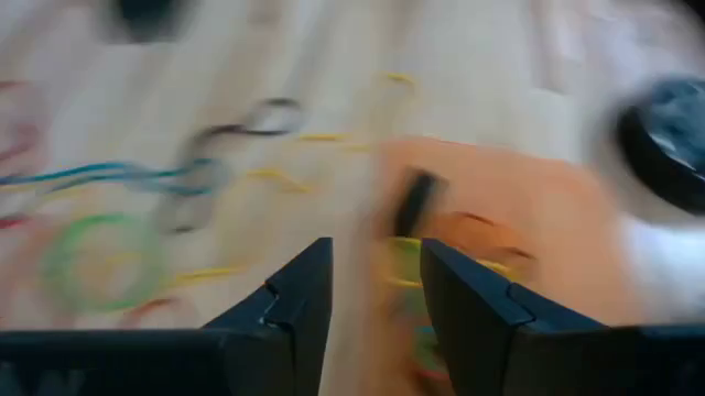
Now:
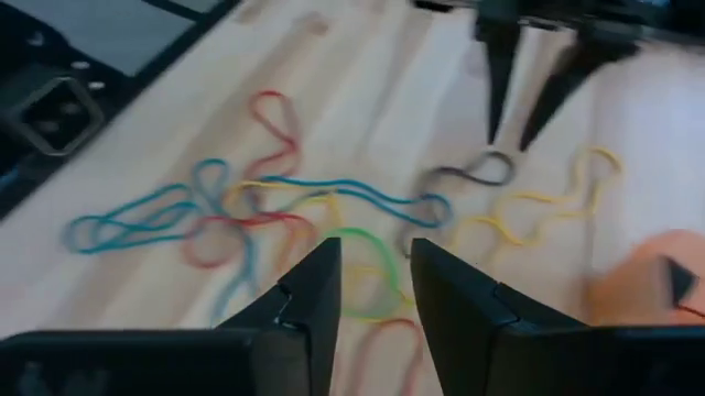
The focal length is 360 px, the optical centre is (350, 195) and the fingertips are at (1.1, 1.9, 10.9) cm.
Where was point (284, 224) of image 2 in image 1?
[20, 229]
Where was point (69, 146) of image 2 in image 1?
out of view
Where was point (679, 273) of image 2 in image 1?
[424, 181]
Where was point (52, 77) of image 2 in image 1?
out of view
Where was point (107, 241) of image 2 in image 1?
out of view
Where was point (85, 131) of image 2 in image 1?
out of view
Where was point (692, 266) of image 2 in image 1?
[440, 171]
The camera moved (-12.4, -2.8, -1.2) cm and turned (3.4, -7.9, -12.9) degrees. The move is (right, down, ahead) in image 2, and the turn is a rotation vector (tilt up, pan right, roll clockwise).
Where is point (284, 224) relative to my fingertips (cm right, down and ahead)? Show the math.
Match in image 1: (20, 229)
Lens distortion: small
With the camera's turn undone = (20, 229) rotated by (-3.4, 7.9, 12.9) degrees = (99, 184)
Shift in x = 99 - 284 = -185 px
Pixels from centre = 99 - 350 = -251 px
Depth = (focal length * move right - pixels from centre * move ahead) / shift = (360 * (-12.4) - (-251) * (-1.2)) / (-185) = (-4464 - 301.2) / (-185) = -4765.2 / (-185) = 25.8 cm
Right of the camera = (x - centre x) * depth / focal length = (284 - 350) * 25.8 / 360 = -4.7 cm
Down from the camera = (y - centre y) * depth / focal length = (224 - 195) * 25.8 / 360 = 2.1 cm
Offset = (right, down, depth) - fingertips = (-4.7, 2.1, 25.8) - (1.1, 1.9, 10.9) = (-5.8, 0.2, 14.9) cm
Between the fingers? no
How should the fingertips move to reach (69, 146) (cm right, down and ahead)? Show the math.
Match in image 1: out of view, so can't triangulate
Estimated depth ≈ 24.9 cm
Right of the camera ≈ -19.7 cm
Down from the camera ≈ -3.4 cm
Offset = (right, down, depth) - fingertips = (-19.7, -3.4, 24.9) - (1.1, 1.9, 10.9) = (-20.8, -5.3, 14.0) cm
Between the fingers? no
